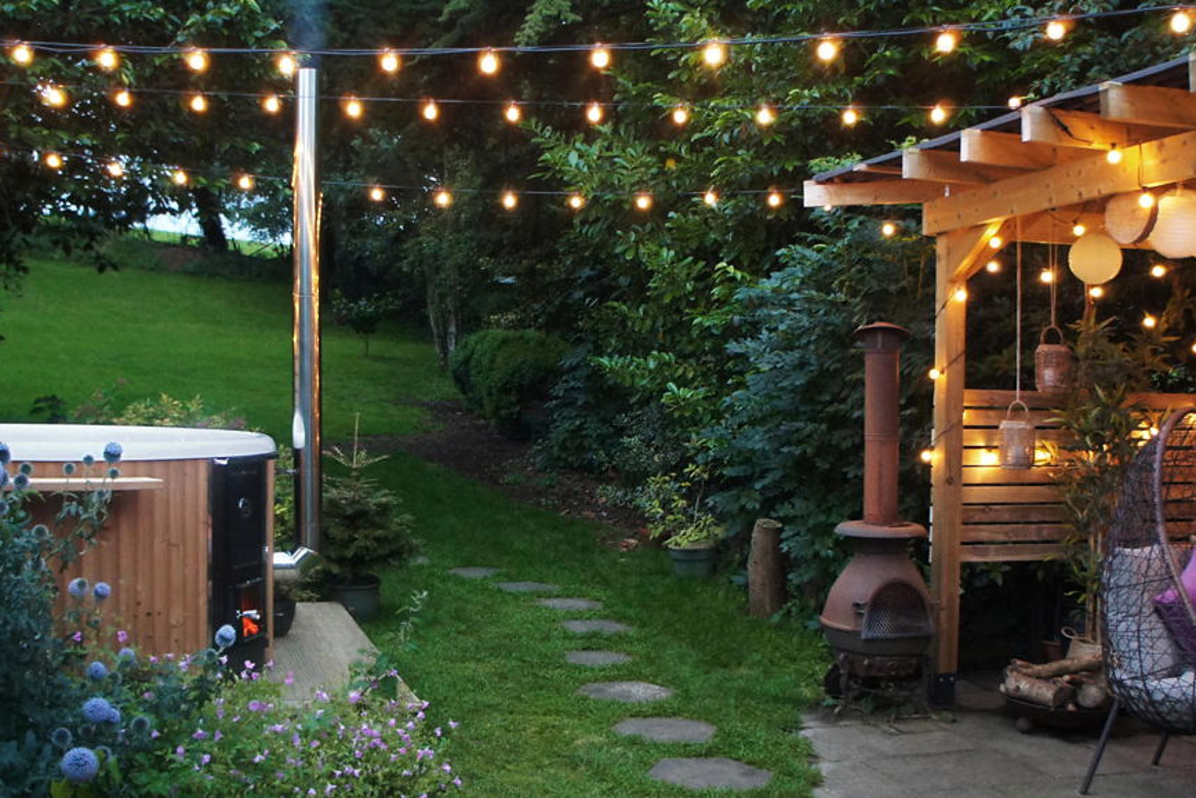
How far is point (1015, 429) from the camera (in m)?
5.238
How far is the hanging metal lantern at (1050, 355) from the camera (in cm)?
538.3
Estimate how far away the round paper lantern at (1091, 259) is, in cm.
490.2
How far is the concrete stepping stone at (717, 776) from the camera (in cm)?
415.6
